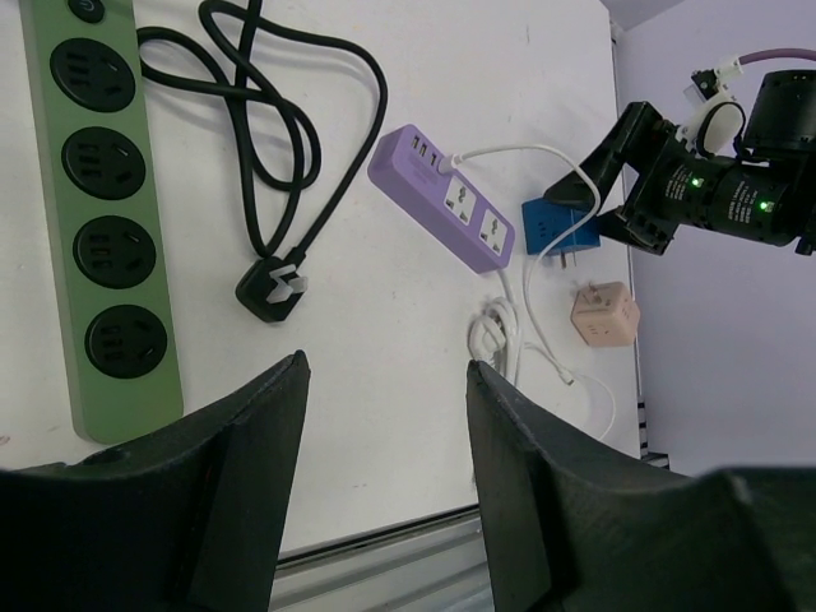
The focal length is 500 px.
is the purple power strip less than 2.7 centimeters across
No
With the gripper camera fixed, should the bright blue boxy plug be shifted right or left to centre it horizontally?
left
